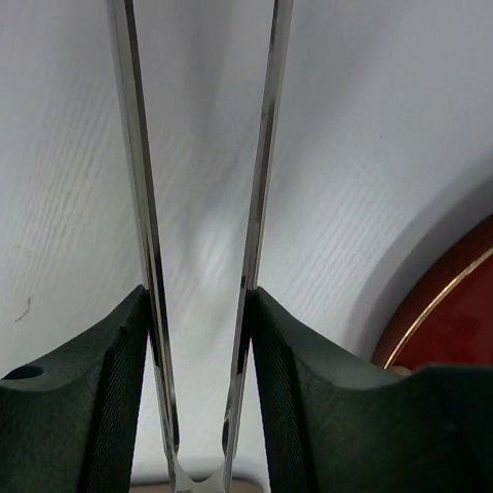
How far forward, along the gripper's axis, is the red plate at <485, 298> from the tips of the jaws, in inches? 0.9 inches
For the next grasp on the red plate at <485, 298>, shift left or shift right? Right
